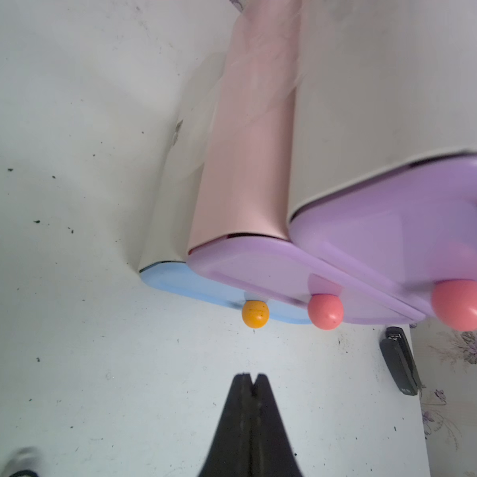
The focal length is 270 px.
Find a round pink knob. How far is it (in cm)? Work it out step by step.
Location: (326, 305)
Endpoints: (307, 312), (343, 312)
Span in pixels = 343 - 307 = 36 px
True span ≈ 2.2 cm
Distance = focal length · true span / span in pixels = 270 · 2.2 / 36 = 16.5 cm
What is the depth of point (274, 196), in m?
0.115
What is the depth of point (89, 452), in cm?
16.9
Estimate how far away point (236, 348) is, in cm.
26.1
